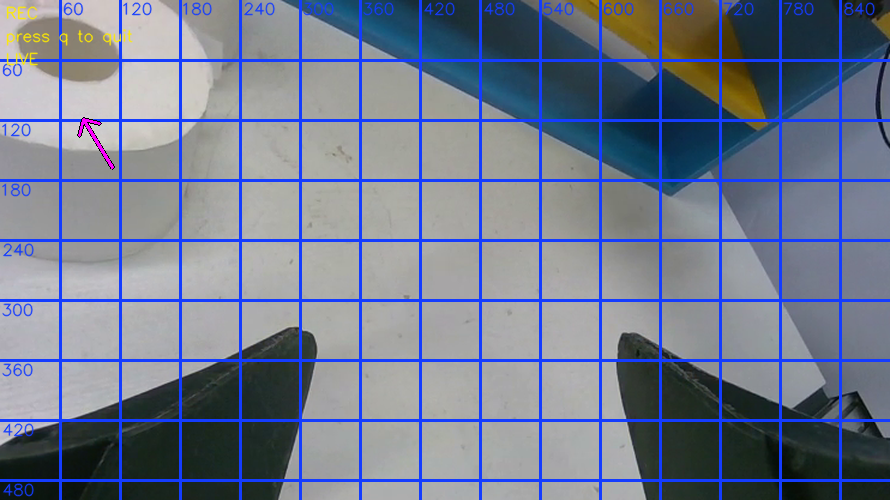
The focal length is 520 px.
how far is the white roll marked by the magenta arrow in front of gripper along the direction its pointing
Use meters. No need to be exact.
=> 0.11 m.
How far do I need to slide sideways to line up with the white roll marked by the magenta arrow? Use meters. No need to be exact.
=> Left 0.16 m.
